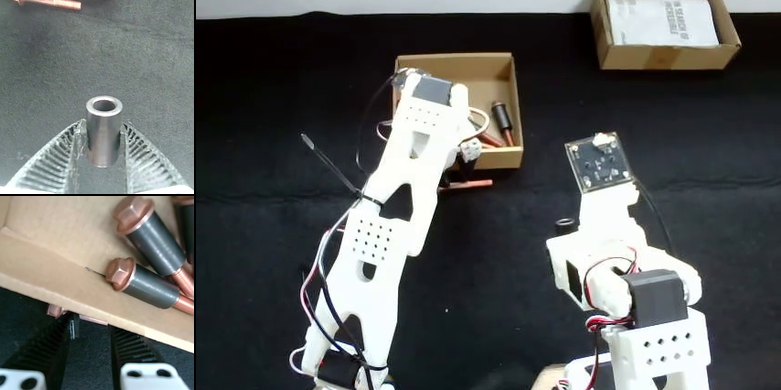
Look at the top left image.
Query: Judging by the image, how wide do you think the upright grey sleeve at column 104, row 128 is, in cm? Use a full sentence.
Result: The upright grey sleeve at column 104, row 128 has a width of 1.8cm.
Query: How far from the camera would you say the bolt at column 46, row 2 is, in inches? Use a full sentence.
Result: From the viewpoint of this photo, the bolt at column 46, row 2 is 10.3in away.
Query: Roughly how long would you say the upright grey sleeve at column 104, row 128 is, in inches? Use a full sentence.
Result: The span of the upright grey sleeve at column 104, row 128 along its longest direction is 1.6in.
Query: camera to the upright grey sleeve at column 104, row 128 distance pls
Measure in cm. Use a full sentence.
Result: The upright grey sleeve at column 104, row 128 lies at roughly 11.7cm from the camera.
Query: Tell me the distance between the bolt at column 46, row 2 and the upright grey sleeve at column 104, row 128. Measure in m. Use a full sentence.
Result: Going straight from the bolt at column 46, row 2 to the upright grey sleeve at column 104, row 128 covers 0.203m.
